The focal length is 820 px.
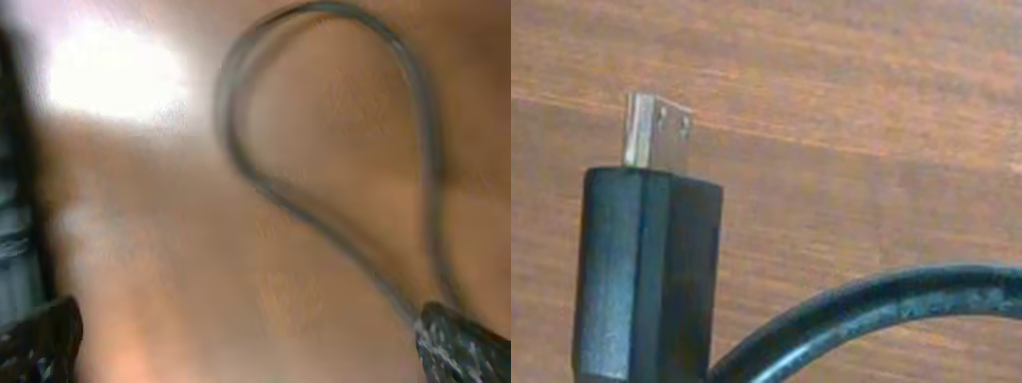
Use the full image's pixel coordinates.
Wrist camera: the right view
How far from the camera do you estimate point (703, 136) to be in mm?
407

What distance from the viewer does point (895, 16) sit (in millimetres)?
436

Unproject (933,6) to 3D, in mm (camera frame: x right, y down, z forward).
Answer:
(81, -92, 439)

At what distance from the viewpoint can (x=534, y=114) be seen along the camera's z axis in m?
0.403

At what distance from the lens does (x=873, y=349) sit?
1.249 ft

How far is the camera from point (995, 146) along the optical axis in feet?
1.370

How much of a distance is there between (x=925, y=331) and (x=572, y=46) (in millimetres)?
224

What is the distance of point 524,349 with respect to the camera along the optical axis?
366mm

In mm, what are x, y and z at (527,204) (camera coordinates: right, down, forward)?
(-117, 6, 388)

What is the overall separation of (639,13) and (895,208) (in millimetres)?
163

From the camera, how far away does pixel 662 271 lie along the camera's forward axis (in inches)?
3.07

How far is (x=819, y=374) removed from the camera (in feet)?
1.229

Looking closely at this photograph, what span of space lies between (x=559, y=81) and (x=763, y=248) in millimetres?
134
